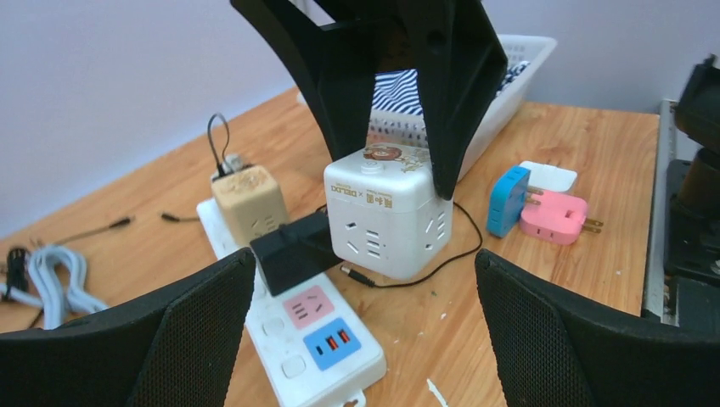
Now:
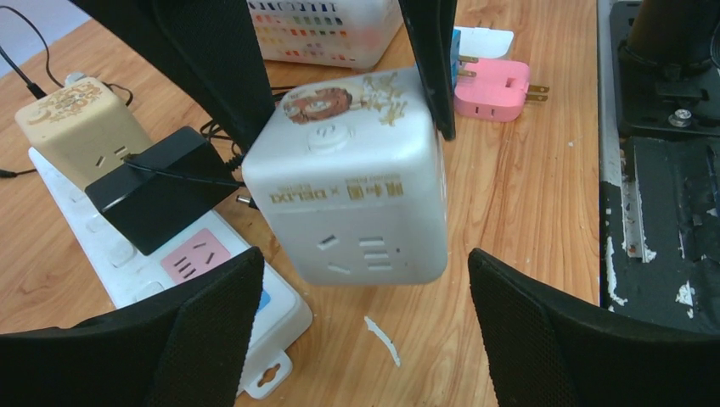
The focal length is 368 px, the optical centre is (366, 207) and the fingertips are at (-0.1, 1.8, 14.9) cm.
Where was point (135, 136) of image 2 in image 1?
[280, 209]
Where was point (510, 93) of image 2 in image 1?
[568, 222]
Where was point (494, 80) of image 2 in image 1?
[556, 209]
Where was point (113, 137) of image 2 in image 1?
[267, 209]
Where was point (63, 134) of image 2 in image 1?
[241, 203]
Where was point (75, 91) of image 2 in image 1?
[251, 174]
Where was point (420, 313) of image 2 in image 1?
[473, 386]
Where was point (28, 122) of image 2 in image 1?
[221, 191]
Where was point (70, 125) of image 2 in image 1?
[246, 197]
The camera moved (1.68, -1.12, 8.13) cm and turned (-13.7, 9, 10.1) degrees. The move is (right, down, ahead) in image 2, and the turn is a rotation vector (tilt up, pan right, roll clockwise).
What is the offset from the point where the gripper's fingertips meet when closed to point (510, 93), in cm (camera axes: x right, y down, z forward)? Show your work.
In image 1: (568, 222)
Lens distortion: small
Corrected for the turn = (568, 222) rotated by (13.7, -9, -10.1) degrees = (495, 106)
Disparity in x = 495 − 510 = -15 px
Pixels from centre = 495 − 366 = 129 px
Depth = (focal length × move right − pixels from centre × move ahead) ÷ disparity = (368 × 1.68 − 129 × 8.13) ÷ (-15) = (618.24 − 1048.77) ÷ (-15) = -430.53 ÷ (-15) = 28.7 cm
Right of the camera ≈ 11.4 cm
Down from the camera ≈ -9.0 cm
From the fingertips = (right, down, depth) − fingertips = (11.4, -9.0, 28.7) − (-0.1, 1.8, 14.9) = (11.5, -10.8, 13.8) cm
Between the fingers? no
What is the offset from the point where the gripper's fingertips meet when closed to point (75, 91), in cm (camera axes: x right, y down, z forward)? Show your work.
In image 1: (251, 174)
Lens distortion: small
Corrected for the turn = (251, 174) rotated by (13.7, -9, -10.1) degrees = (164, 106)
Disparity in x = 164 − 75 = 89 px
Pixels from centre = 164 − 366 = -202 px
Depth = (focal length × move right − pixels from centre × move ahead) ÷ disparity = (368 × 1.68 − (-202) × 8.13) ÷ 89 = (618.24 − (-1642.26)) ÷ 89 = 2260.5 ÷ 89 = 25.4 cm
Right of the camera ≈ -20.4 cm
Down from the camera ≈ -8.2 cm
From the fingertips = (right, down, depth) − fingertips = (-20.4, -8.2, 25.4) − (-0.1, 1.8, 14.9) = (-20.3, -10.0, 10.5) cm
Between the fingers? no
